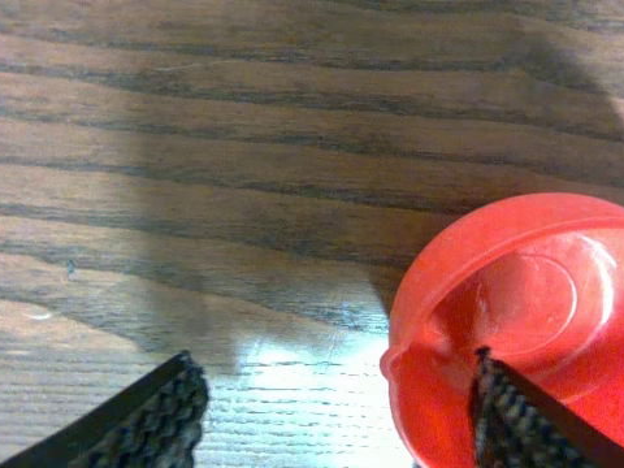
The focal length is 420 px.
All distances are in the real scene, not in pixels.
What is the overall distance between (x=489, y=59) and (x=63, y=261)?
0.111 metres

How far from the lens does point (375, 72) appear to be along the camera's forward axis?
0.301 feet

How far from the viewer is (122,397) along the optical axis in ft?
0.241

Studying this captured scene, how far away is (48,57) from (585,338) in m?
0.138

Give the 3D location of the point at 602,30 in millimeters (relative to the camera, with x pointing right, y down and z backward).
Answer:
(63, -44, -86)

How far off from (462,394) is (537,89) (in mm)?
72

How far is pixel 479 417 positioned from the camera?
9.4 cm

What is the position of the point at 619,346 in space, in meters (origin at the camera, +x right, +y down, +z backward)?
(0.069, 0.025, -0.089)

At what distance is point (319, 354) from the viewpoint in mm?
108

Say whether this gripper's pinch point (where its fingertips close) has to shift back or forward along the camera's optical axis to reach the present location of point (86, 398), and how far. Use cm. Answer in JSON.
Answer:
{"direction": "forward", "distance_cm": 2.1}

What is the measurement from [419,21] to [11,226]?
4.17 inches

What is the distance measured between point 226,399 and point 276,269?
39 mm

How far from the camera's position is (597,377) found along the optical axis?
0.301ft

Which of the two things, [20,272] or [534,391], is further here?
[20,272]

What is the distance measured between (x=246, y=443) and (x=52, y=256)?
2.73 inches

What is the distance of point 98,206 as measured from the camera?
0.338 ft

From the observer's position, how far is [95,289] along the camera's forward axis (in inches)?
4.26

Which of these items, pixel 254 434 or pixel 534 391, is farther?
pixel 254 434

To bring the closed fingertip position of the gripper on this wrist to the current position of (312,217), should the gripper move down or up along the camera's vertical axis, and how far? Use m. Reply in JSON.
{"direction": "up", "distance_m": 0.038}

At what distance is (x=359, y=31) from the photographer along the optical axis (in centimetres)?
9.0

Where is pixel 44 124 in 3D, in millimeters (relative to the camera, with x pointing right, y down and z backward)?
(-60, -25, -99)

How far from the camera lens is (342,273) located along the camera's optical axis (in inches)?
4.05

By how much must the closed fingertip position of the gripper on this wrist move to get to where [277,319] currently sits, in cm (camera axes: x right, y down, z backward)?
(-1.4, -1.3, -1.2)

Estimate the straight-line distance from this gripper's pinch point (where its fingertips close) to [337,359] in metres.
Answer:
0.013

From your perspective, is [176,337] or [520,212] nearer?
[520,212]
